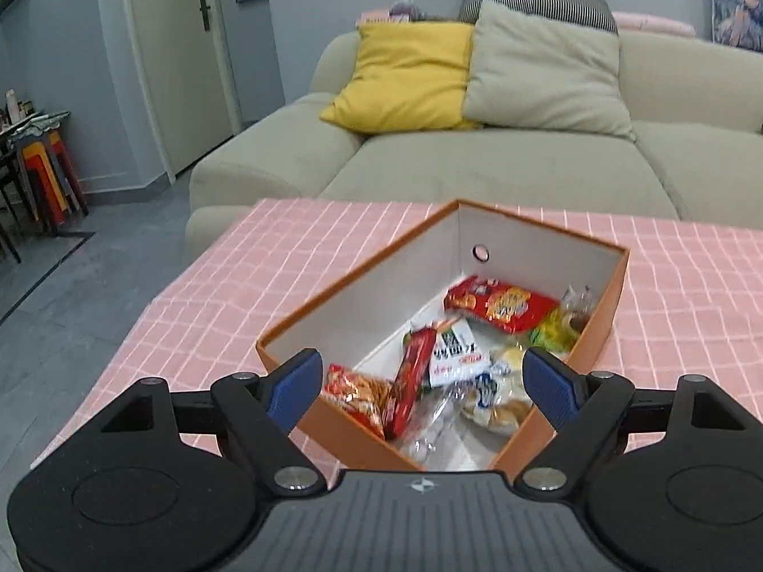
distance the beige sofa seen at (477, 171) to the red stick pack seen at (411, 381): 55.2 cm
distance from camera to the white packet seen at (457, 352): 40.3 cm
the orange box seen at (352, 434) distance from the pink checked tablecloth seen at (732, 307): 49.4 cm
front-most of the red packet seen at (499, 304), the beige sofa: The red packet
